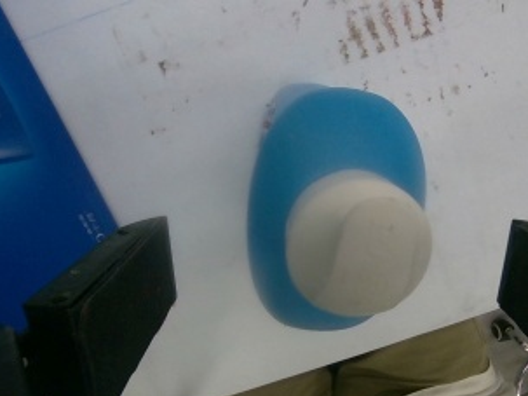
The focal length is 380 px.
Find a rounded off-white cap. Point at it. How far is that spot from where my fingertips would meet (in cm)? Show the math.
Where the fingertips would meet: pixel (330, 235), depth: about 11.4 cm
Rounded off-white cap: pixel (358, 232), depth: about 7.4 cm
Ahead = object depth - fingertip depth = 7.4 - 11.4 = -4.0 cm
Right of the fingertips: about 0.2 cm
Down from the fingertips: about -0.3 cm
Total distance = sqrt(ahead^2 + right^2 + down^2) = sqrt((-4.0)^2 + 0.2^2 + (-0.3)^2) = 4.0 cm
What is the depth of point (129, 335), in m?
0.077
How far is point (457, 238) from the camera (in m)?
0.302
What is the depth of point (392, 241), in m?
0.074
